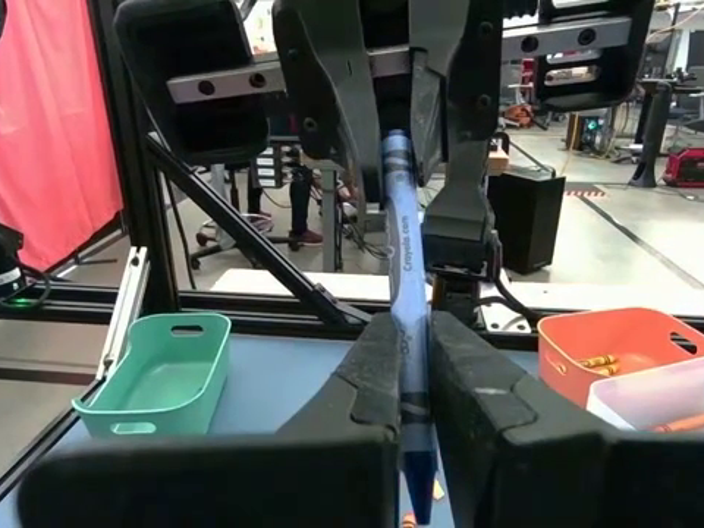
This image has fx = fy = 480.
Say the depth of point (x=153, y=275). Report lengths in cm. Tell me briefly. Relative to the camera, point (x=153, y=275) sits at a depth of 57.1 cm.
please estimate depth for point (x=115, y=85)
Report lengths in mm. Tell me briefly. Seen from the camera, point (x=115, y=85) lies at a depth of 496 mm.
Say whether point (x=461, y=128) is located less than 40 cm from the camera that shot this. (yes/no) yes
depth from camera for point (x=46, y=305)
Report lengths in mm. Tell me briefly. Relative to the camera, point (x=46, y=305) sits at a depth of 633 mm.
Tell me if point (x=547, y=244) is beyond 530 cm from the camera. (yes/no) no
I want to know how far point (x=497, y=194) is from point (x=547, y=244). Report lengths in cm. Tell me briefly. The direct distance between point (x=497, y=194) and point (x=547, y=244) works out to 42.0 cm.
